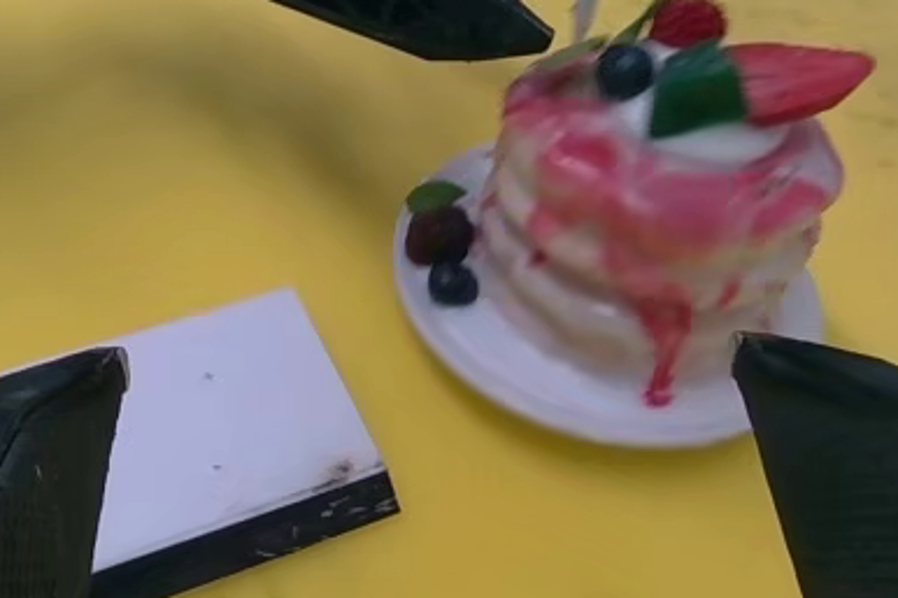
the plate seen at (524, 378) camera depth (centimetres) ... 23.6
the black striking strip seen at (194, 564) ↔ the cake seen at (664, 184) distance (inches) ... 5.4
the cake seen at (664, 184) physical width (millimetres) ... 80
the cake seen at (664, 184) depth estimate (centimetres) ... 20.5
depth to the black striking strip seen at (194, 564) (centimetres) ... 20.7
